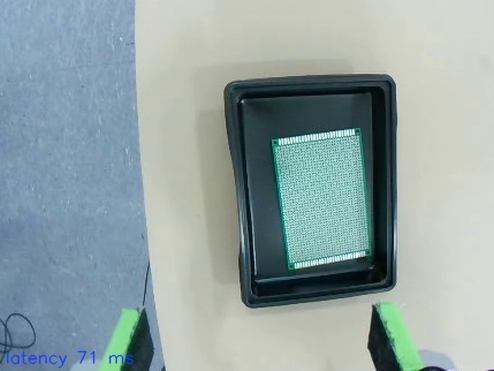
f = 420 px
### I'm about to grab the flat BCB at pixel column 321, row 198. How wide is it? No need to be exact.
8 cm.

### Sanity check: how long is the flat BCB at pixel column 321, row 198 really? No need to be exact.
12 cm.

